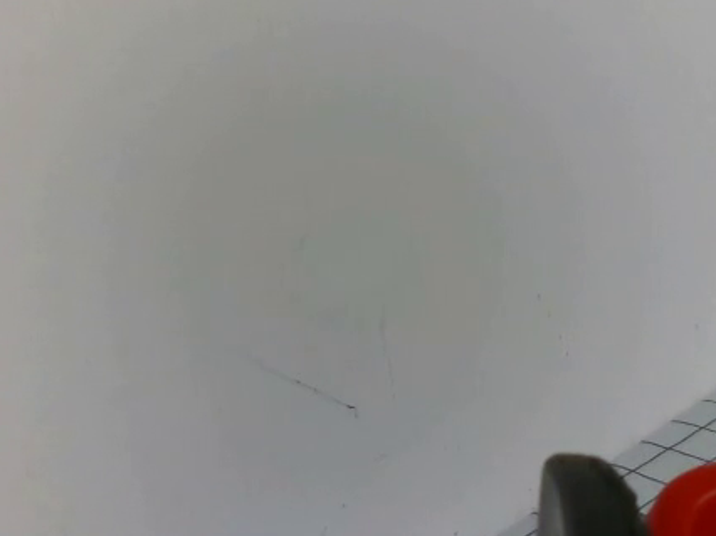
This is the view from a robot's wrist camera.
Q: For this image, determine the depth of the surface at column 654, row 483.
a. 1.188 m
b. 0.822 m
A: b
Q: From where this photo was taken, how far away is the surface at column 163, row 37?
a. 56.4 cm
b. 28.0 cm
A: a
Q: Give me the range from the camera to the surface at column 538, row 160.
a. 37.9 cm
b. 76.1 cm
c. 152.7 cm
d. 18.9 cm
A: b
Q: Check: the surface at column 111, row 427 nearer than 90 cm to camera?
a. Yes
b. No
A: a
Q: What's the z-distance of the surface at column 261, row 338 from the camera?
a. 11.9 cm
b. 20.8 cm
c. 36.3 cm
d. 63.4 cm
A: d
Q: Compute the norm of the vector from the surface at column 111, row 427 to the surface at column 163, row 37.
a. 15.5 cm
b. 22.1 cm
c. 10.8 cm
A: b
